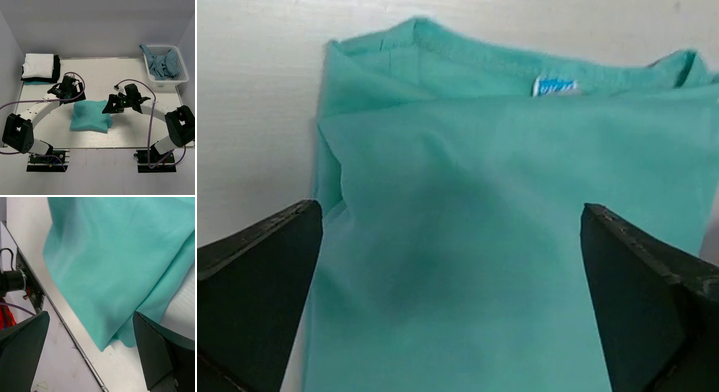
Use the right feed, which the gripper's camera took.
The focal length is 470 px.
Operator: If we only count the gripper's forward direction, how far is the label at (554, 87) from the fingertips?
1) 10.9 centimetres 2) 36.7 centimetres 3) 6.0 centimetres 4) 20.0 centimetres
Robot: 1
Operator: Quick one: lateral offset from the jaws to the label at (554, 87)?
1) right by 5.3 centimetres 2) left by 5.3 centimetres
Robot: 1
